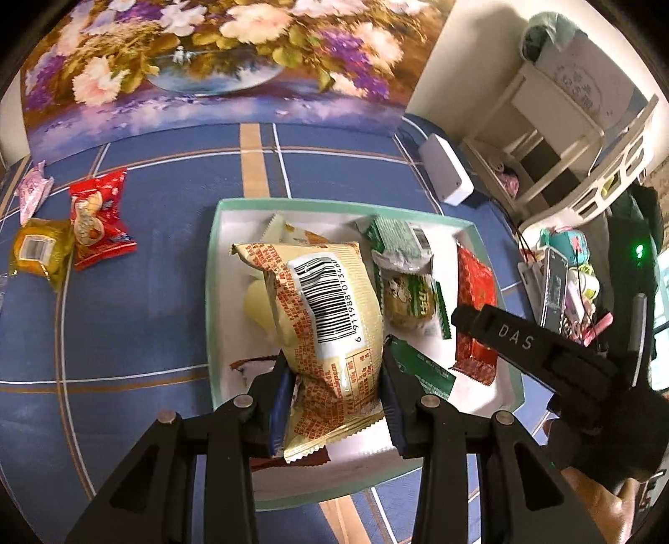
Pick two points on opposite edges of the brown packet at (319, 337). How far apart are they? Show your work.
Real size ~ 4.1 cm
Edges: (282, 347), (382, 322)
Size in pixels = sqrt((382 - 282)**2 + (347 - 322)**2) = 103 px
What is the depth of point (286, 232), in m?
0.210
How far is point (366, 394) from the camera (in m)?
0.096
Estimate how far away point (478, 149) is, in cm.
49.8
